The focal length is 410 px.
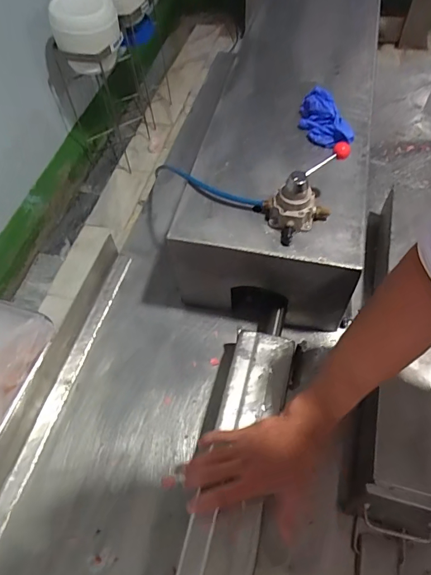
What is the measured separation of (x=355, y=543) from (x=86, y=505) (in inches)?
15.93

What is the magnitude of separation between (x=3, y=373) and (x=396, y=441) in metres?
0.623

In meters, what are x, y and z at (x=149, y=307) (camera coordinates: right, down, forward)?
(-0.131, 0.040, 0.818)

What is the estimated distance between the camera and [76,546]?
60.0cm

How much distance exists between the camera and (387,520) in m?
0.556

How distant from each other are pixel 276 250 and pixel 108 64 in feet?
5.895

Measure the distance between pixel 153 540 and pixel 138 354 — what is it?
300mm

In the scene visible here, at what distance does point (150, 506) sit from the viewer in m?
0.630

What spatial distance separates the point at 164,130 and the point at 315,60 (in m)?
1.500

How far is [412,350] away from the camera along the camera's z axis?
1.582ft

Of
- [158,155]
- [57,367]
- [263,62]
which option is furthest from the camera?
[158,155]

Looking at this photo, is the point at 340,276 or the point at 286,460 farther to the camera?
the point at 340,276

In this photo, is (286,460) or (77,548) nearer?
(286,460)

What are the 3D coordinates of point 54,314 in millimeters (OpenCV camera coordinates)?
(-694, 114, 1762)

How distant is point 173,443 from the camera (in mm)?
677

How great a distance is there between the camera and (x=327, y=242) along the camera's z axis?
621 millimetres

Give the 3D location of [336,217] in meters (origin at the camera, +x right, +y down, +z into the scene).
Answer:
(0.191, -0.110, 0.645)

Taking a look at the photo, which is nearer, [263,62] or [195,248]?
[195,248]

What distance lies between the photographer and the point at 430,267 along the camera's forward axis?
1.444ft

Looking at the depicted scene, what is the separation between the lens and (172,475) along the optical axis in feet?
2.137

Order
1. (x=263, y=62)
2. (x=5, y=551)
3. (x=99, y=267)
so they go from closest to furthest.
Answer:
(x=5, y=551), (x=99, y=267), (x=263, y=62)

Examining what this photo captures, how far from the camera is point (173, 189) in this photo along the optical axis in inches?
40.54

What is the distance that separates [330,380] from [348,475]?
0.248 m
